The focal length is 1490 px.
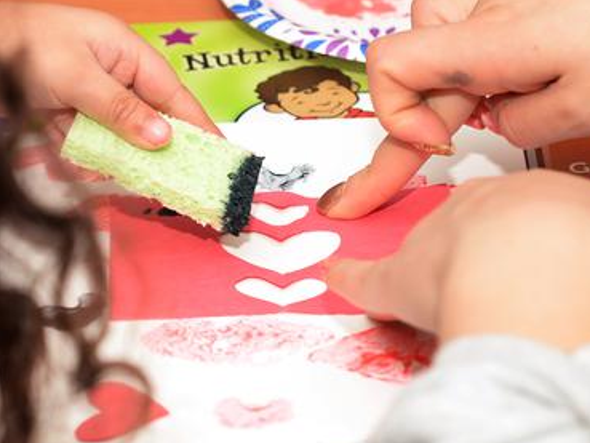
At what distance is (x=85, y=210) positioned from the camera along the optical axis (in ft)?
2.18

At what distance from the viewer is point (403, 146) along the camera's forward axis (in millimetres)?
737

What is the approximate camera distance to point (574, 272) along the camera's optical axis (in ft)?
1.85

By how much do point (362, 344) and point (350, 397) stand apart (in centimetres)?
4

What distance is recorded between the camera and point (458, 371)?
1.70 ft

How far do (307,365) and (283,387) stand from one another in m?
0.02

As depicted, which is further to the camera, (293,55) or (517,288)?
(293,55)

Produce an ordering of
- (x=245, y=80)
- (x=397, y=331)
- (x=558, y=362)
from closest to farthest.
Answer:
1. (x=558, y=362)
2. (x=397, y=331)
3. (x=245, y=80)

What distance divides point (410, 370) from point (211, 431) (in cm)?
9

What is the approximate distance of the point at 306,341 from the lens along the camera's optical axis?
66cm

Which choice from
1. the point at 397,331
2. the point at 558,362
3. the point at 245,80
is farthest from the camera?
the point at 245,80

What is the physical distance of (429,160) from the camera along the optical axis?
79 centimetres

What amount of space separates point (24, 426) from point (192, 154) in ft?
0.65

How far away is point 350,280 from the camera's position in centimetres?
67

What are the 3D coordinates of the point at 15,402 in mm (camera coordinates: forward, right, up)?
(579, -110, -71)

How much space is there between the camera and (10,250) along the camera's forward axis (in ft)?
2.15

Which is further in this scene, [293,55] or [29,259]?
[293,55]

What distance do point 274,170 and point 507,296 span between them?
0.79ft

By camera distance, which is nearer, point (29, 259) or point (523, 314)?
point (523, 314)

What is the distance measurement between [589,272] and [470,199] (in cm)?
8

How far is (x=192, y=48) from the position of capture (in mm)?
863

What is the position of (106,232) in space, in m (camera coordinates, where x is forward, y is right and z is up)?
(0.73, -0.09, -0.01)

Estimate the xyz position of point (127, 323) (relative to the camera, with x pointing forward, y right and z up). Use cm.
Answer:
(67, -8, -5)
